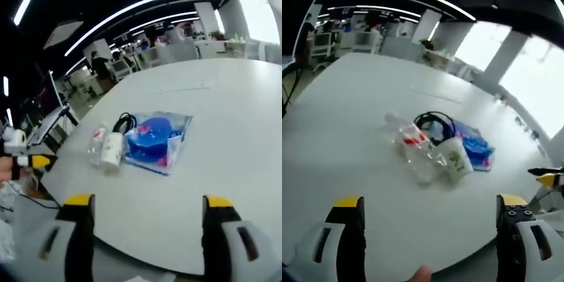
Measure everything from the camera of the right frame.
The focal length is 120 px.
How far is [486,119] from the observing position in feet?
2.063

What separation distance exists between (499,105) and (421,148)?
1.279 meters

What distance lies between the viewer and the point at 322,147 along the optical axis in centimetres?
19.9

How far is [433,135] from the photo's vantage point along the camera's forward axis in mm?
329

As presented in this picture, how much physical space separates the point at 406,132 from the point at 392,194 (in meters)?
0.120

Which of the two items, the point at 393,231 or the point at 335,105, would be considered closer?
the point at 393,231

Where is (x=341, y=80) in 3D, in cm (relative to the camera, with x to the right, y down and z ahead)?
(-32.9, -24.6, 38.0)

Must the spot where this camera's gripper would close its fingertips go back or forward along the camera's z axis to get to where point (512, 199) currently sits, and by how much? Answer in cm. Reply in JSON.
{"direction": "back", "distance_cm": 4.5}

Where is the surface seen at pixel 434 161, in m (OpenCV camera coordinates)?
(0.020, 0.039, 0.230)

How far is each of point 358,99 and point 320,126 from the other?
6.12 inches

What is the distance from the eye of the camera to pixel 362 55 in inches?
26.66

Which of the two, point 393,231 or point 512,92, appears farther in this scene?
point 512,92

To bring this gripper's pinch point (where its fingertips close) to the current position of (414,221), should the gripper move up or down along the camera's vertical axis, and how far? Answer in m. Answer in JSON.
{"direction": "down", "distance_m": 0.085}

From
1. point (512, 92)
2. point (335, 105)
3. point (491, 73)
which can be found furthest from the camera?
point (491, 73)

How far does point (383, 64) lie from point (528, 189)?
0.999 metres

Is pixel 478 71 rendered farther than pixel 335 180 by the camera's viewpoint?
Yes

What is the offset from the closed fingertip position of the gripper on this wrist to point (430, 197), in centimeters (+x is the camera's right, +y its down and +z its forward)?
(1.2, 5.6, 10.3)

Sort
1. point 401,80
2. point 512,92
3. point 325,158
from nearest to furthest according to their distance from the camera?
point 325,158 → point 401,80 → point 512,92

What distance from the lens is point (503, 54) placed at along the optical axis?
6.607 feet

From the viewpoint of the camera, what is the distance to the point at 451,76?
3.354 ft

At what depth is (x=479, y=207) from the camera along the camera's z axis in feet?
0.800

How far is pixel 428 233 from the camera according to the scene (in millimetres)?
174

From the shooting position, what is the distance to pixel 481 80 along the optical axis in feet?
9.130

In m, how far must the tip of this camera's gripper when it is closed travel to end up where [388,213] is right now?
0.105

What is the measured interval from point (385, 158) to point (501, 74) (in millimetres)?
3166

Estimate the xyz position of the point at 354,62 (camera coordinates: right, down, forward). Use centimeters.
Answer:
(-40.7, -46.0, 54.1)

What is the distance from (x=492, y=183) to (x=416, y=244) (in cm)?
27.5
